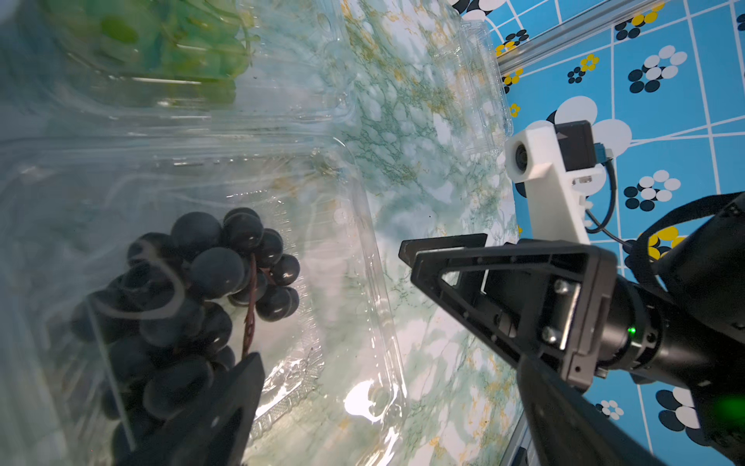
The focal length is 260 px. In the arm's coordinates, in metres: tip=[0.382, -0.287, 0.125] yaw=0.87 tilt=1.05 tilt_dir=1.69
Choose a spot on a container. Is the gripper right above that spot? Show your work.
Container: pixel (86, 193)
Spot straight below the gripper: (254, 331)
Offset right in the image ≈ -0.081 m
Offset up in the image ≈ 0.065 m
Image right, in the arm's axes = (cos(yaw), sin(yaw)) = (cos(0.87), sin(0.87)) = (0.645, 0.764)
Image up, in the arm's axes = (-sin(yaw), cos(yaw)) = (-0.764, 0.645)
Move = offset right × image right + offset up × image up = -0.081 × (0.645, 0.764) + 0.065 × (-0.764, 0.645) = (-0.102, -0.020) m
Goal = tip + move = (0.382, -0.287) + (-0.102, -0.020) = (0.280, -0.307) m
Distance to move = √((-0.102)² + (-0.020)²) = 0.104 m
Lined up (within 0.02 m)? 0.104 ≥ 0.02, so no
